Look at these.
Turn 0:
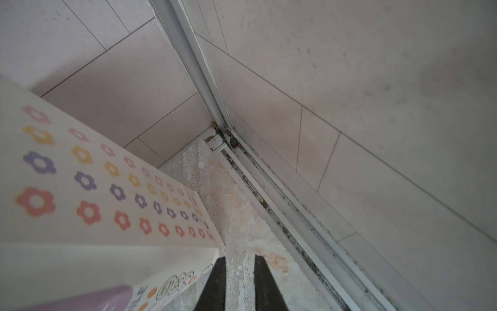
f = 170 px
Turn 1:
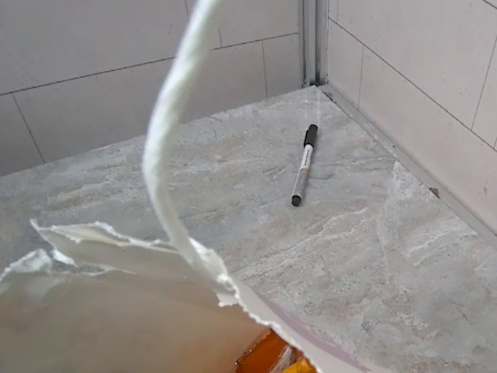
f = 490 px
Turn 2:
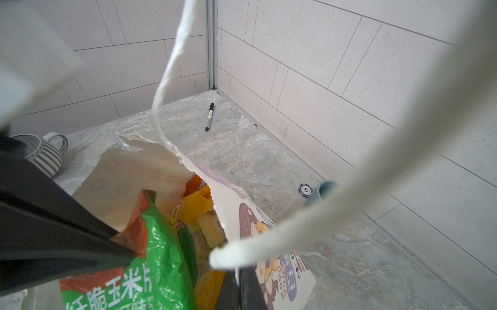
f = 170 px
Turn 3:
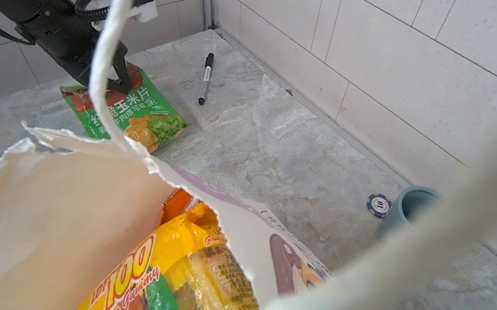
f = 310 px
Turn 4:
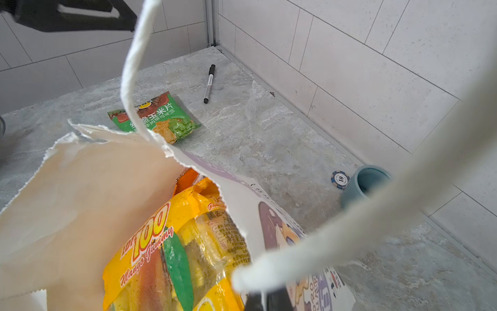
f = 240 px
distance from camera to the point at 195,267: 177mm
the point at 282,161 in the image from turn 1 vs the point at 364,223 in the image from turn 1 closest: the point at 364,223 in the image from turn 1
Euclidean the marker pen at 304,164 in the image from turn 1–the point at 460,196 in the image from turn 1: 203mm
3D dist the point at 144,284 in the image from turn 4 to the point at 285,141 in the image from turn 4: 381mm
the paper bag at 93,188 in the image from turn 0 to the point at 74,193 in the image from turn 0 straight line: 15mm
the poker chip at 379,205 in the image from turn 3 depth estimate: 460mm
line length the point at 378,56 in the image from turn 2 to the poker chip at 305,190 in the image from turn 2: 303mm
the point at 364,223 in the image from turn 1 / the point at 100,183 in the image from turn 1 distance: 292mm
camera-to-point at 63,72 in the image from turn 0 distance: 222mm
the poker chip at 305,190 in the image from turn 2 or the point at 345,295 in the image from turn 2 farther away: the poker chip at 305,190 in the image from turn 2
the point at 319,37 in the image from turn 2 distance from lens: 388mm
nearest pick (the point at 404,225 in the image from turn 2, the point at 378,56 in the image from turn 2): the point at 378,56 in the image from turn 2
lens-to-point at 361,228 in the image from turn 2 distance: 425mm
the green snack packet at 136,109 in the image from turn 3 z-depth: 506mm
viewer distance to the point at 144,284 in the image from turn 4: 206mm
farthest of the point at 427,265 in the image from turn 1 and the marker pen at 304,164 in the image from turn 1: the marker pen at 304,164 in the image from turn 1
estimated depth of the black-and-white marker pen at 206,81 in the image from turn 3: 618mm
